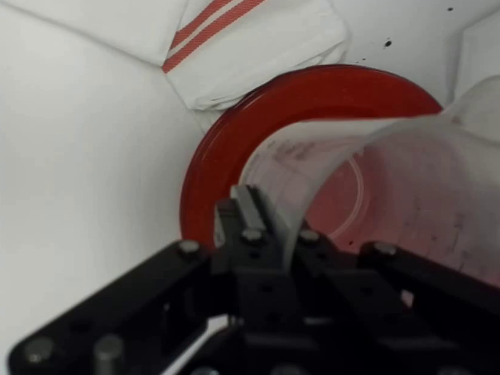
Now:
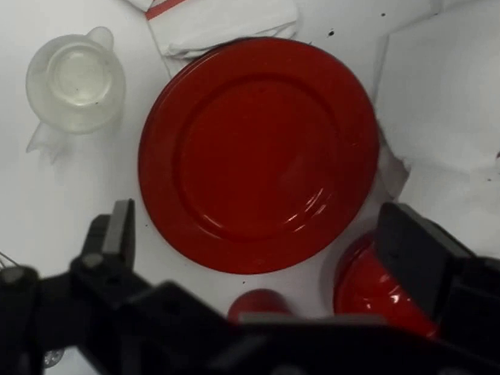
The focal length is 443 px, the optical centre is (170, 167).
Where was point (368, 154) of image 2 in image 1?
hidden
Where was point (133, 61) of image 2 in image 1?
[156, 122]
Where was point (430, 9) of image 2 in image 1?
out of view
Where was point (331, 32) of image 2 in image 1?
[388, 43]
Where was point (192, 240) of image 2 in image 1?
hidden
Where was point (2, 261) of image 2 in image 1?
hidden
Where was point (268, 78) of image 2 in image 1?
[319, 114]
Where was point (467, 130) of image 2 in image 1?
out of view
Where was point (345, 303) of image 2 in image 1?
hidden
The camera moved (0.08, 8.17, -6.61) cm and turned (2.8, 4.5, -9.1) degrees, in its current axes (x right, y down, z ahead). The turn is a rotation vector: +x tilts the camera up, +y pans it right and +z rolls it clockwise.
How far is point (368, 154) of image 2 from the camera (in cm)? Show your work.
Match in image 1: hidden, so can't triangulate
Depth by eye ≈ 47.8 cm
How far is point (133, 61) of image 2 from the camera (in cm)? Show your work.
Match in image 1: (156, 122)
Lens distortion: small
Without the rotation = (156, 122) rotated by (-2.8, -4.5, 9.1) degrees = (127, 139)
Parallax in y = 139 − 61 = 78 px
Pixels from centre = 139 − 167 = -28 px
Depth = (focal length × move down − pixels from centre × move ahead) ÷ parallax = (443 × 8.17 − (-28) × (-6.61)) ÷ 78 = (3619.31 − 185.08) ÷ 78 = 3434.23 ÷ 78 = 44.0 cm
